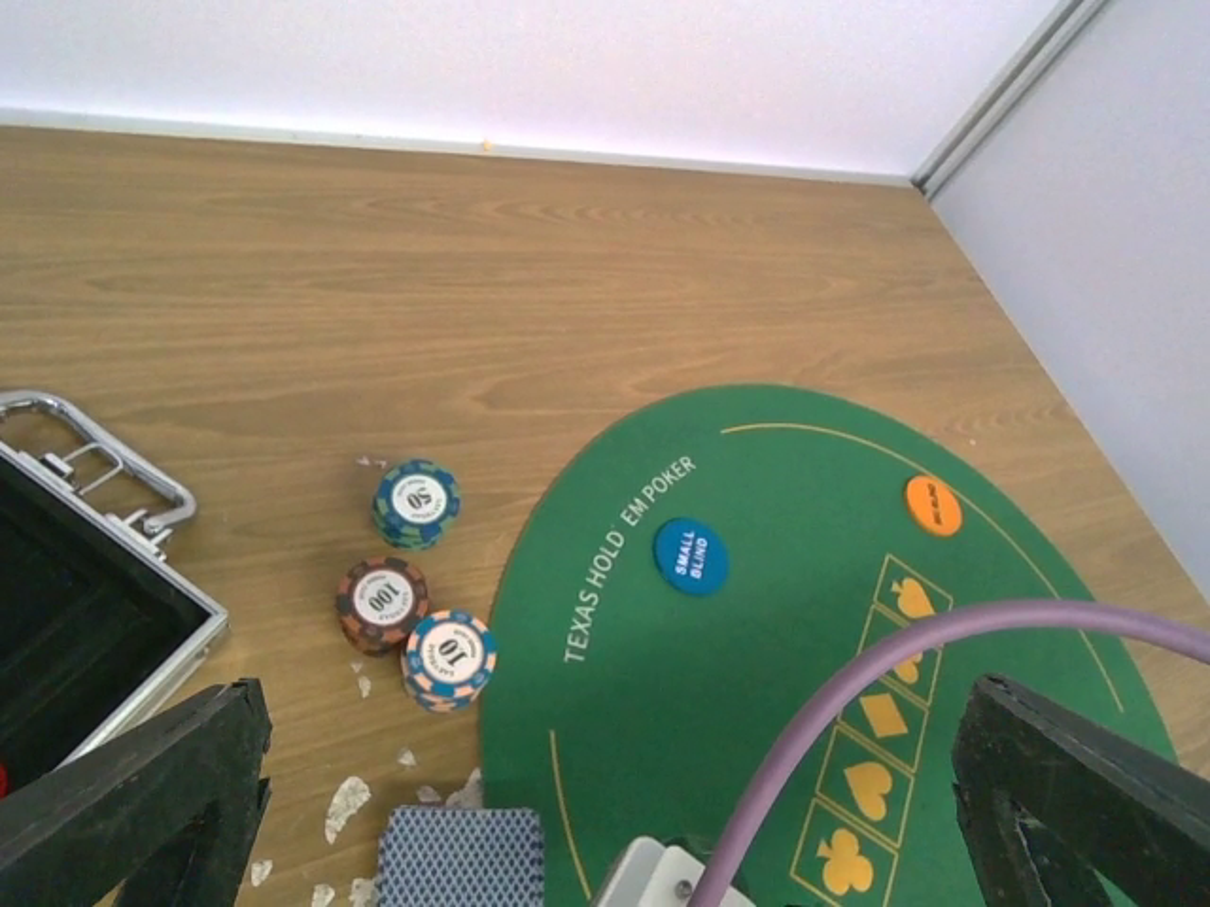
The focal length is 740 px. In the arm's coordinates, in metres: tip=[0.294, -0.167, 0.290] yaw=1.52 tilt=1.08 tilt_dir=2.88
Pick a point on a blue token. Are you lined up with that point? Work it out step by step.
Blue token: at (691, 552)
Going straight down, the gripper lands at: (378, 884)
Offset right in the picture ≈ 0.158 m
Offset up in the picture ≈ 0.180 m
Picture right, in the arm's axes = (cos(yaw), sin(yaw)) = (cos(1.52), sin(1.52)) = (0.051, 0.999)
Picture up, in the arm's axes = (-sin(yaw), cos(yaw)) = (-0.999, 0.051)
Move = offset right × picture right + offset up × picture up = 0.158 × (0.051, 0.999) + 0.180 × (-0.999, 0.051) = (-0.172, 0.167) m
Target = tip + move = (0.294, -0.167) + (-0.172, 0.167) = (0.122, 0.000) m
Length of the move = √((-0.172)² + 0.167²) = 0.240 m
Lined up (within 0.02 m)? 0.240 ≥ 0.02, so no
